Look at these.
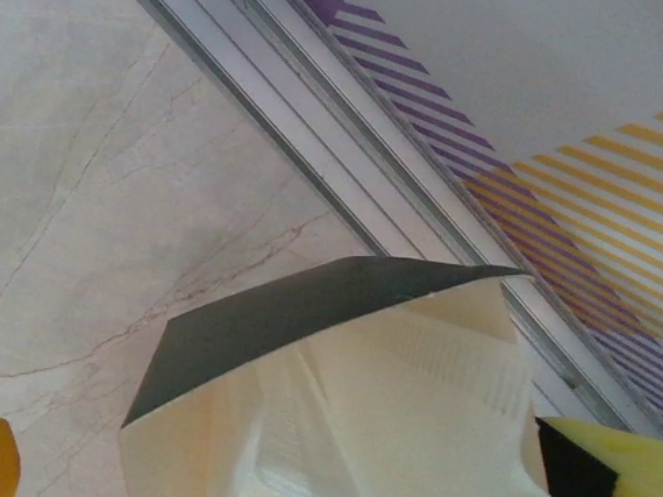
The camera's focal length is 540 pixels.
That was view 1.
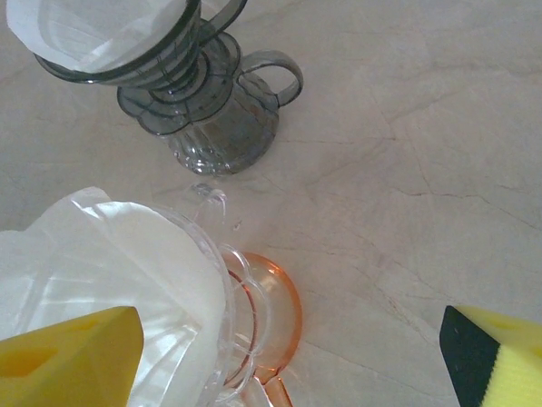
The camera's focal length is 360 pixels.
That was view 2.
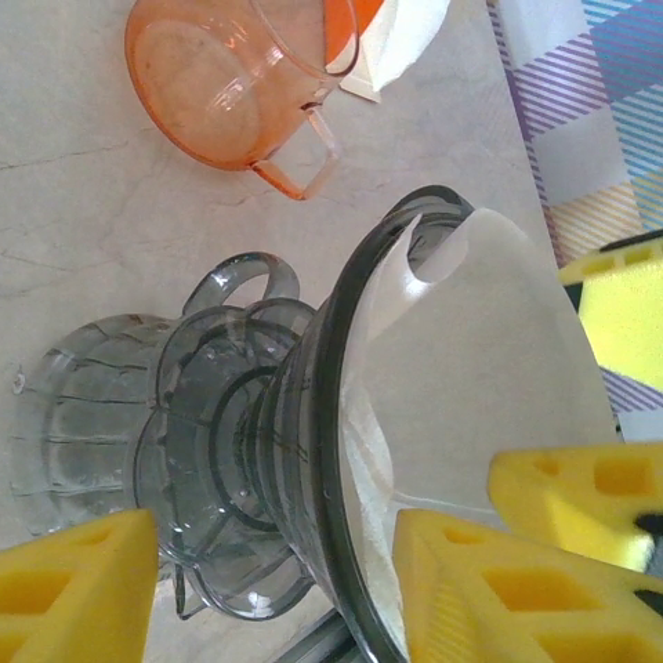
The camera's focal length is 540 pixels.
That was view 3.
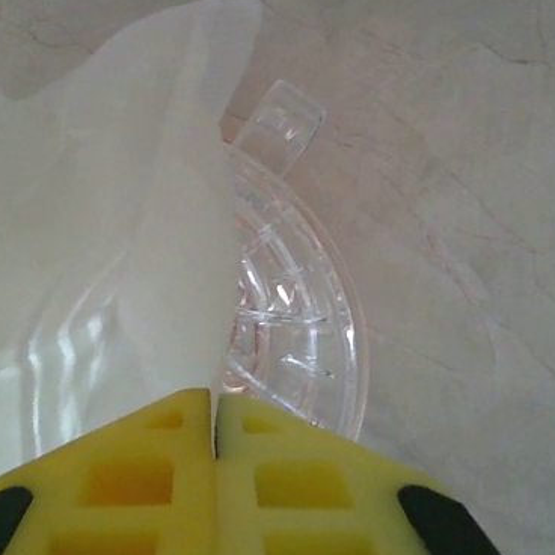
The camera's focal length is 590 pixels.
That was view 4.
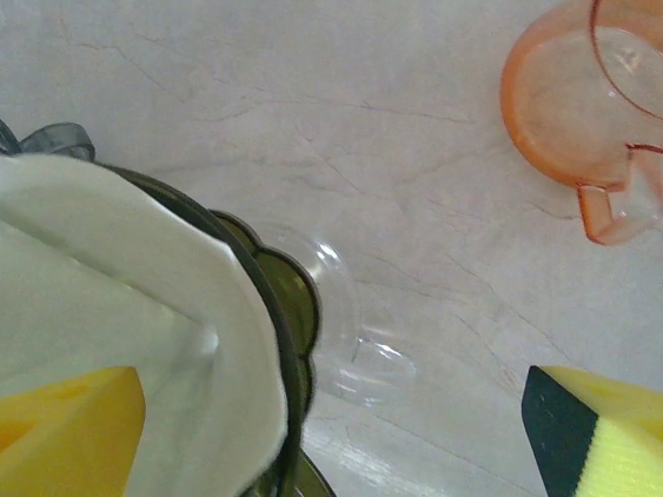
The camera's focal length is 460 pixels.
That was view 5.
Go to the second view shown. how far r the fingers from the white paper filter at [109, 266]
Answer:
0.119 m
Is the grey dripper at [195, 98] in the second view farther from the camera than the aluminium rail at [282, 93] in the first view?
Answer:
yep
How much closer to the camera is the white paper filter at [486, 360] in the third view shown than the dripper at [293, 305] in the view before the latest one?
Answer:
0.140 m
